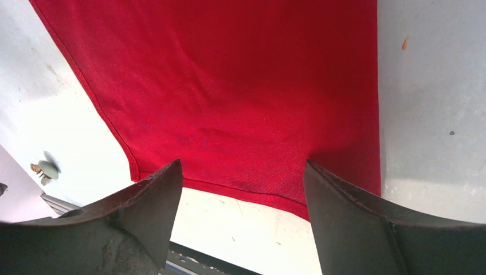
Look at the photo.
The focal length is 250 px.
The horizontal offset in the image from the tool tip to the cloth at column 230, row 84 is 7 millimeters to the left.
In camera coordinates, the cloth at column 230, row 84 has a depth of 143 millimeters.
